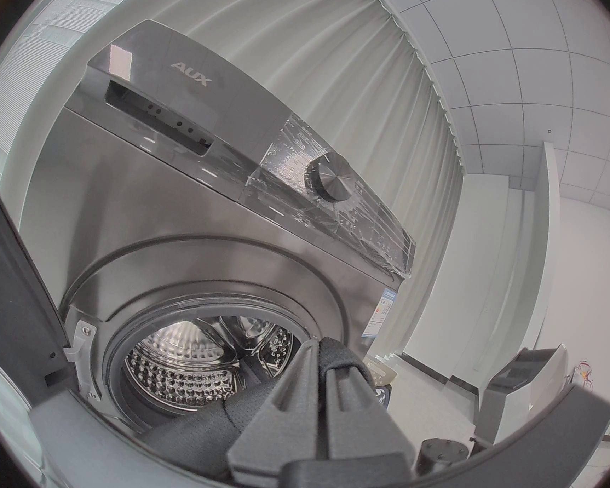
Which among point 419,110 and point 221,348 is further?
point 419,110

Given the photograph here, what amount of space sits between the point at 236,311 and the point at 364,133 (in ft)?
3.573

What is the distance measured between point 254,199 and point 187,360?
1.703 ft

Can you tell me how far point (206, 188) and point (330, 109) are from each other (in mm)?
892

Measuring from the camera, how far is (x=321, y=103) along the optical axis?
73.6cm

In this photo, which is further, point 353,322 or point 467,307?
point 467,307

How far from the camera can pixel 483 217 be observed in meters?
1.813

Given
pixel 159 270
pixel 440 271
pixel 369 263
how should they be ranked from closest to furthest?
pixel 159 270
pixel 369 263
pixel 440 271

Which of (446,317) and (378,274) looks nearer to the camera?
(378,274)

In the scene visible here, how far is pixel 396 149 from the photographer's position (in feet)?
3.587

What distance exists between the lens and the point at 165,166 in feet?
0.422

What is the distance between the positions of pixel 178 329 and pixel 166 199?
1.504ft

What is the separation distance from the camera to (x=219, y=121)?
13.5cm

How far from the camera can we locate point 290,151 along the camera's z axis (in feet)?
0.591

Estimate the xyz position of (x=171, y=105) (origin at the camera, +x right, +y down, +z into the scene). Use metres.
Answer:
(-0.111, -0.113, 0.109)

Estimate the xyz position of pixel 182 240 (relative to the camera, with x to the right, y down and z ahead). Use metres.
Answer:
(-0.115, -0.003, 0.155)

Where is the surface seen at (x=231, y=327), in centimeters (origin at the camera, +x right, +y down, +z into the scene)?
(-22.2, 24.7, 50.3)

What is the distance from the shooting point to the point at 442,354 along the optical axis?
1620 mm

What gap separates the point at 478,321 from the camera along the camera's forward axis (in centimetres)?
147.9

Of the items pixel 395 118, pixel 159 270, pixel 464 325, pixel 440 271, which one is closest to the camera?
pixel 159 270

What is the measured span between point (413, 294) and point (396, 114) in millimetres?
1695

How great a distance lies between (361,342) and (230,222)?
1.111ft

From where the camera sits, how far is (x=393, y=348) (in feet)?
5.940
